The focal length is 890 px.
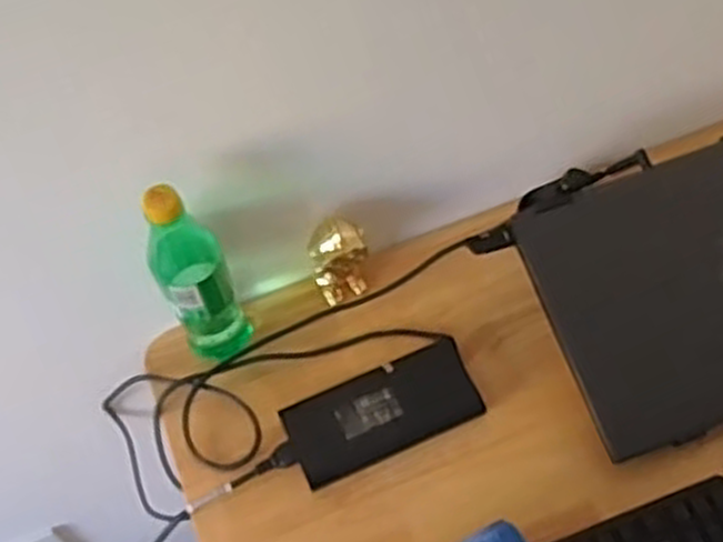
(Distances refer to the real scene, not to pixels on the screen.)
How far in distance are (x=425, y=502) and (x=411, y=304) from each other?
0.699 ft

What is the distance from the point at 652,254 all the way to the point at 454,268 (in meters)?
0.197

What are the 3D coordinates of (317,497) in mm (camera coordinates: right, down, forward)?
(-41, 208, 810)

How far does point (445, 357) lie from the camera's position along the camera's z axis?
86.2 centimetres

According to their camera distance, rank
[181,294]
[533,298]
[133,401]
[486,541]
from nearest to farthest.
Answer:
[486,541], [181,294], [533,298], [133,401]

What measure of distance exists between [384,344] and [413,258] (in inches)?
4.13

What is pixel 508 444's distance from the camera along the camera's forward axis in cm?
80.9

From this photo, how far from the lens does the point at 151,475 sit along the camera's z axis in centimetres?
104.5

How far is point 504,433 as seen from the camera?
2.672 feet

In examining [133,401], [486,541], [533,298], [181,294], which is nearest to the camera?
[486,541]

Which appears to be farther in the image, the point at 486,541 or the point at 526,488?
the point at 526,488

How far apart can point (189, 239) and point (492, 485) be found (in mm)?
346

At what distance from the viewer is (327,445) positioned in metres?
0.814

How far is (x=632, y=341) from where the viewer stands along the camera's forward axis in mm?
826

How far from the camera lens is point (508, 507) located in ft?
2.563

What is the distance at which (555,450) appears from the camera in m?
0.797

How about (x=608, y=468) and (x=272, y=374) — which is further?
(x=272, y=374)

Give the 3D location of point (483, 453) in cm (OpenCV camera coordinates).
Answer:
(11.2, 16.8, 80.8)

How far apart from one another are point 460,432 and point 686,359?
0.738 ft

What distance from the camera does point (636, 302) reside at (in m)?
0.833

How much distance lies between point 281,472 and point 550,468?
24.6 cm

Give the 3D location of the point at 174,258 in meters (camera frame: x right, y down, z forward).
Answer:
(-0.160, -0.011, 0.771)

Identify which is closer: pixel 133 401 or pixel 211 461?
pixel 211 461
